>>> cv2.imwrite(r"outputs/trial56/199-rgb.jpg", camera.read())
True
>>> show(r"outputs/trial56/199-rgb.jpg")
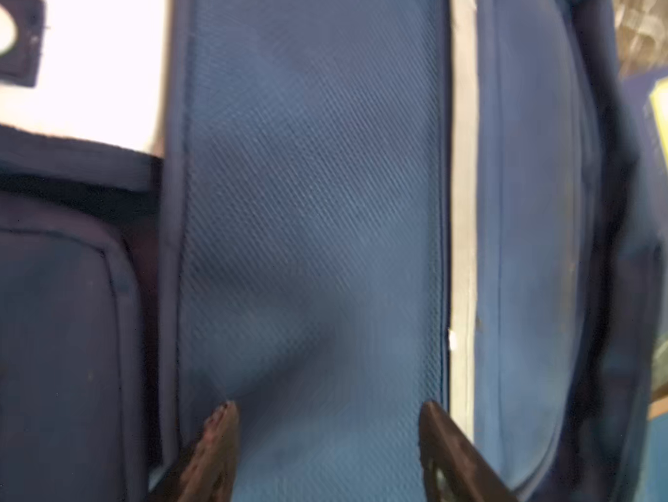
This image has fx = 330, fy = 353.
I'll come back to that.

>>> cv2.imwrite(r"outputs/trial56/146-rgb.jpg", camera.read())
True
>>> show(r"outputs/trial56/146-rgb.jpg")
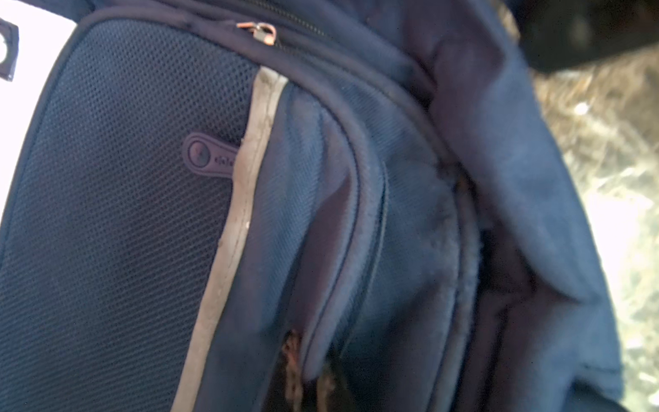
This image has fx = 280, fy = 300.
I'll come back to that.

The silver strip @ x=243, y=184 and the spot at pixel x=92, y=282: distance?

roughly 0.081 m

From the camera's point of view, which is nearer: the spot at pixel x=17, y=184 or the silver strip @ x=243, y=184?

The silver strip @ x=243, y=184, it seems.

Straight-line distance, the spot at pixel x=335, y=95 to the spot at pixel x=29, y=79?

They're about 0.145 m apart.

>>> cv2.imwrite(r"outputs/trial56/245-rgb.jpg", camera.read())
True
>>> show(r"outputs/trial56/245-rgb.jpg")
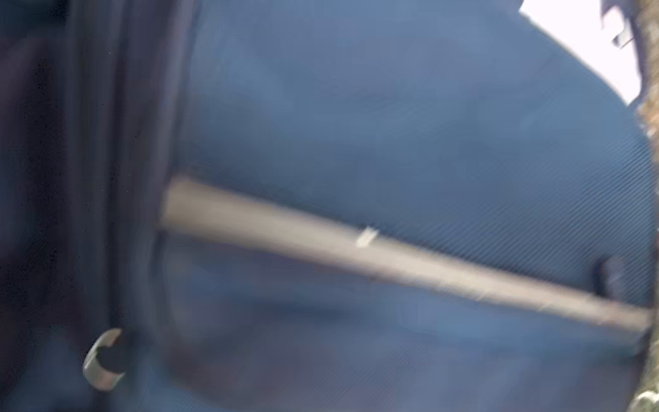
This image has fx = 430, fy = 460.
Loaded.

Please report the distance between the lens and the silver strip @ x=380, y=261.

I'd say 0.136 m.

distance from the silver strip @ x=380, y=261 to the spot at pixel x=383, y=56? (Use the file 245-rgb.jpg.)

Looks like 0.061 m.

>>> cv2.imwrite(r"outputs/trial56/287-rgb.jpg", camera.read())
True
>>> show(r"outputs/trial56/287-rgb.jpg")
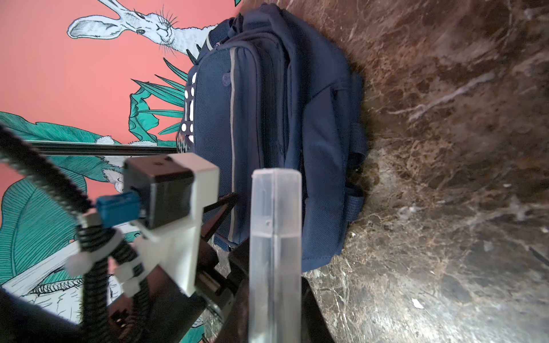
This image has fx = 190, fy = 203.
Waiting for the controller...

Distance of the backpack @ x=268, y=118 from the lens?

Estimated at 0.191 m.

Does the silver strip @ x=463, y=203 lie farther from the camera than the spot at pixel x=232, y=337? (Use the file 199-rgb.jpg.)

yep

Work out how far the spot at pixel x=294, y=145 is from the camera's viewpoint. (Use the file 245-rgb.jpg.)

It's 0.129 m away.

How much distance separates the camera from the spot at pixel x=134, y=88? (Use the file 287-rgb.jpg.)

Roughly 0.546 m.

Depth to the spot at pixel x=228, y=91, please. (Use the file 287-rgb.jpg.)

Approximately 0.219 m.

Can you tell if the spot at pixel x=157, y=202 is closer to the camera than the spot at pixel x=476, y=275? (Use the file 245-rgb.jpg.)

yep

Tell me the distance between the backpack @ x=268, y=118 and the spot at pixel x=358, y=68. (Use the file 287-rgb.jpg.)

Best guess: 0.098 m.

